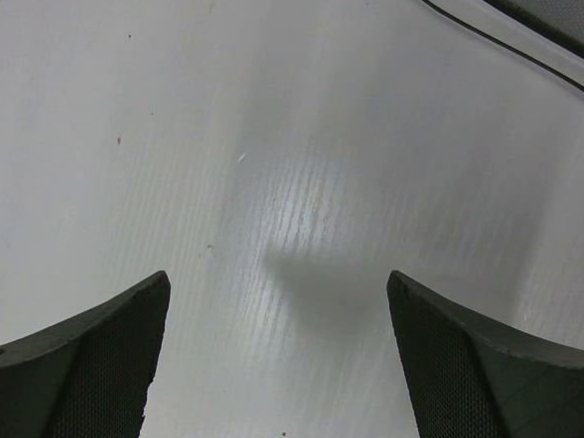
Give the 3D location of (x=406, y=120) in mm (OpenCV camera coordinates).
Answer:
(48, -41, 163)

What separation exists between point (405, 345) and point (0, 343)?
10.63 inches

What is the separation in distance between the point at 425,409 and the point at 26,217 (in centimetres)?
25.4

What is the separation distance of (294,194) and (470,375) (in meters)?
0.113

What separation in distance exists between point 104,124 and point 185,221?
79mm

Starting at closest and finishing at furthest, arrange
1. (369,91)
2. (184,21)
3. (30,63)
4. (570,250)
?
(570,250) < (369,91) < (184,21) < (30,63)

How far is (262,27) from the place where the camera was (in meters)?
0.186

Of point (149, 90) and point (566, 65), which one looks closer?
point (566, 65)

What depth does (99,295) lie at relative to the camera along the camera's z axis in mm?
223

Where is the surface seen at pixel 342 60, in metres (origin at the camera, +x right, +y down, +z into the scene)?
(0.022, -0.070, 0.173)

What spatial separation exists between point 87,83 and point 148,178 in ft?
0.238

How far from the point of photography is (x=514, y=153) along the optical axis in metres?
0.150

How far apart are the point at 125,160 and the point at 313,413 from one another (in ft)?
0.541

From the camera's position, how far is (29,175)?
0.797 ft

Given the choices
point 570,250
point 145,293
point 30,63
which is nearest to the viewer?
point 145,293

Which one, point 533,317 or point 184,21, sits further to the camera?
point 184,21

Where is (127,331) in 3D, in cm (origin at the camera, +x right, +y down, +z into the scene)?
(-4.6, 3.2, 10.7)

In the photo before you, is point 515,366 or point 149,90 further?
point 149,90

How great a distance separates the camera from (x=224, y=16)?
19.3 centimetres

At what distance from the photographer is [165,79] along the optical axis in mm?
206

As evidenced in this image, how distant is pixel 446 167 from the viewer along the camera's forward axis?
0.158 metres

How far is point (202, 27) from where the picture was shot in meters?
0.198

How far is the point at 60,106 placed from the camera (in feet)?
0.764
